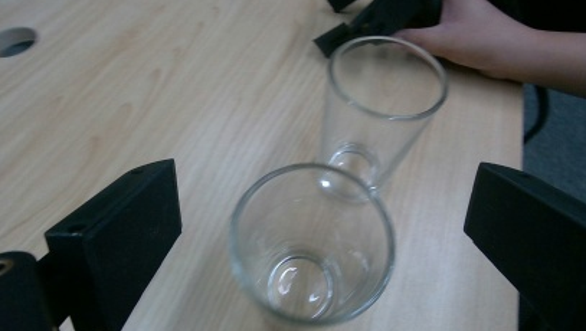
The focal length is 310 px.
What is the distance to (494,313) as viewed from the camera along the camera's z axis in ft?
0.675

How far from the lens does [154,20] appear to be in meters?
0.357

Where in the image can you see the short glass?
[313, 243]

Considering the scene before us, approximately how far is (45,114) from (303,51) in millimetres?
254

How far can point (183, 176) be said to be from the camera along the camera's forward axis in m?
0.254

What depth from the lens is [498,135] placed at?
0.925ft

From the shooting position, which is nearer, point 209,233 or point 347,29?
point 209,233

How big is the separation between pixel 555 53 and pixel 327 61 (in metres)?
0.204

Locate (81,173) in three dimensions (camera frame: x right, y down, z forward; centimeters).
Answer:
(-17.2, 0.6, 25.2)

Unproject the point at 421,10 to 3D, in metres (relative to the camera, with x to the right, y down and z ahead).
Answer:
(0.121, -0.147, 0.294)

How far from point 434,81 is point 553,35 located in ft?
0.677

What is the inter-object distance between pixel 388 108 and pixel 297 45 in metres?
0.166

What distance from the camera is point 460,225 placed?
23.7 cm

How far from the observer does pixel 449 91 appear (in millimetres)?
310

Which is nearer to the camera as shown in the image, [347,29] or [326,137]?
[326,137]

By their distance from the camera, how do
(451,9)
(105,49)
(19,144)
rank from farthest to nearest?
(105,49) → (451,9) → (19,144)

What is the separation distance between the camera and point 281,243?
0.661 feet

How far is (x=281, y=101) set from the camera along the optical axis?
0.977 feet
